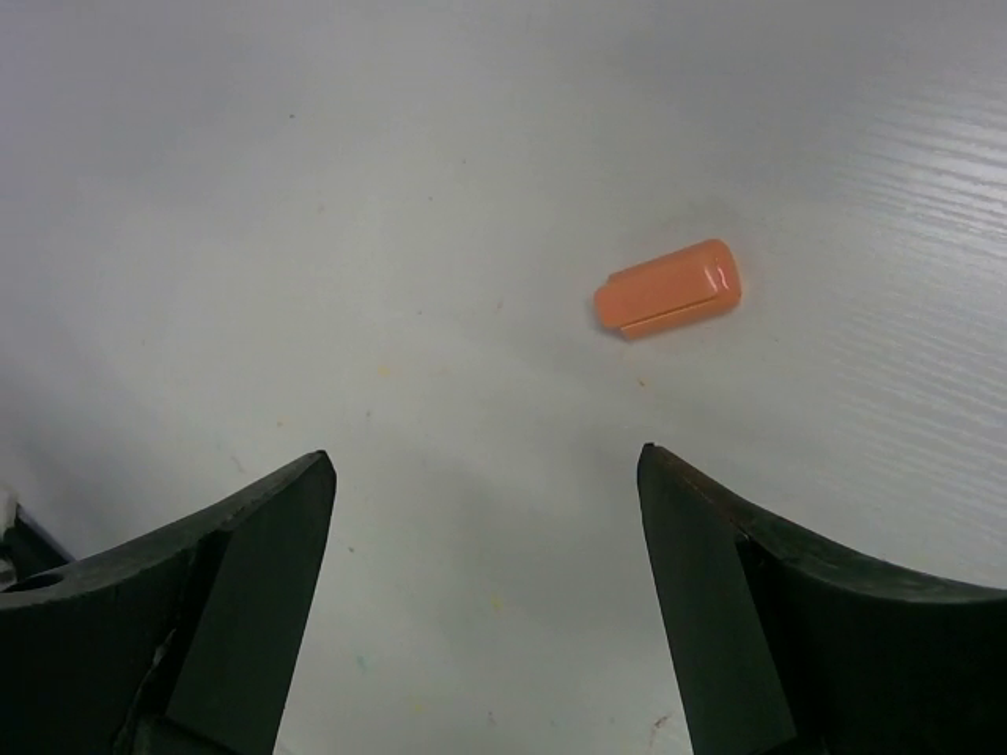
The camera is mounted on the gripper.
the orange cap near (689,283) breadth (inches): 0.9
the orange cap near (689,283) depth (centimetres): 19.2
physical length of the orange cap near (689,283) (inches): 1.8
